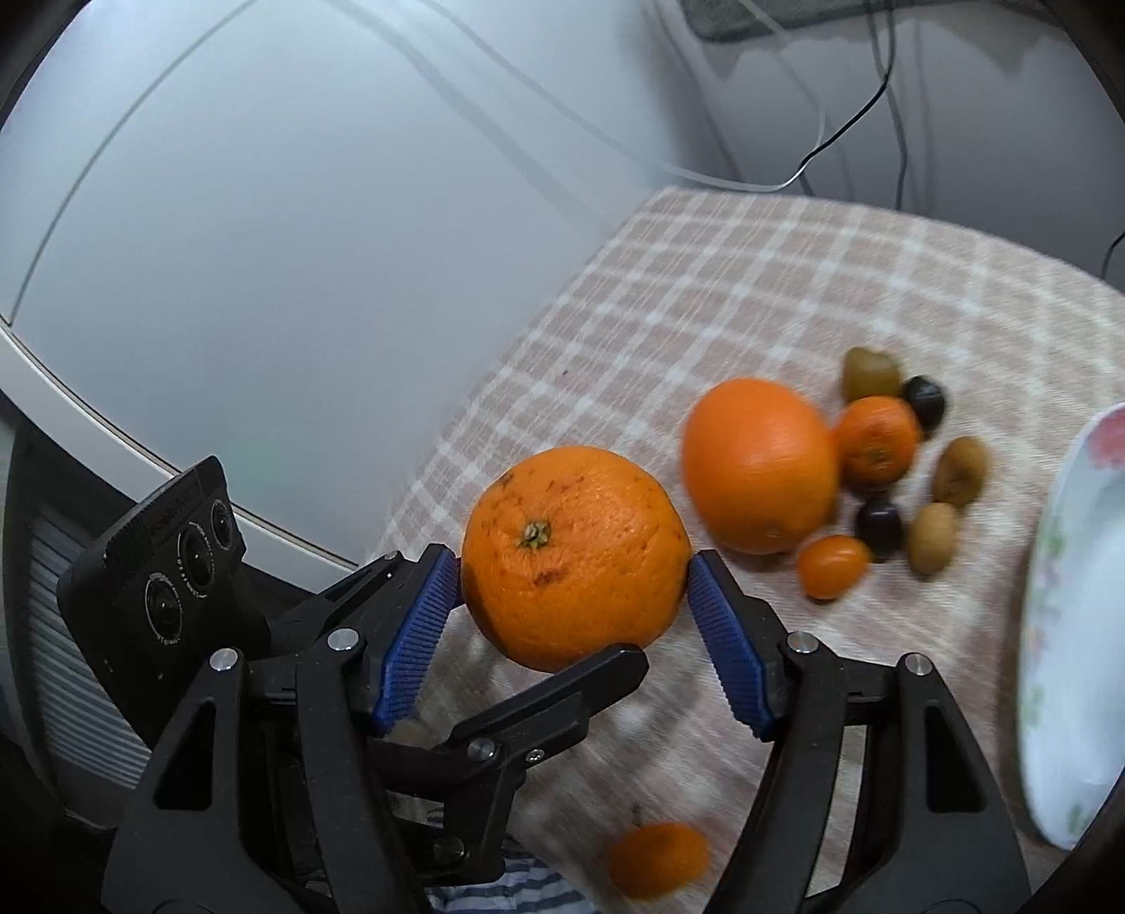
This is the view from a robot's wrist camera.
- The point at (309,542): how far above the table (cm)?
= 3
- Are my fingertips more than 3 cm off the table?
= yes
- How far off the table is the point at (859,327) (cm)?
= 0
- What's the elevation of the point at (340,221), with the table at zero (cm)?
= 17
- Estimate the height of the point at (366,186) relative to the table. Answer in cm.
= 18
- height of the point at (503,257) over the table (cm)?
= 6
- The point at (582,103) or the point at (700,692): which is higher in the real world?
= point at (582,103)
